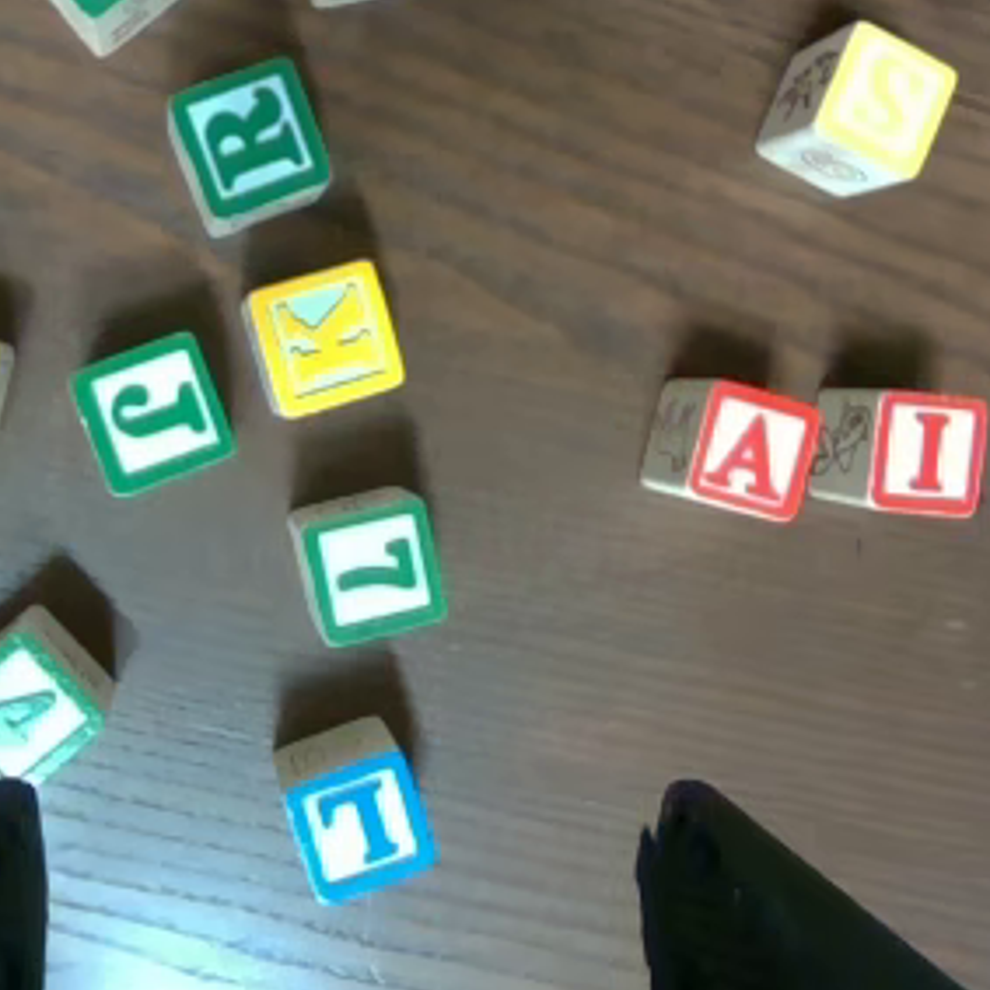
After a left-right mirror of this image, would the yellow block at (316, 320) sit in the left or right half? right
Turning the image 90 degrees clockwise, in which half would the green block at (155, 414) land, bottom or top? top
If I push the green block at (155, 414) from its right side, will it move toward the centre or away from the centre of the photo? away from the centre
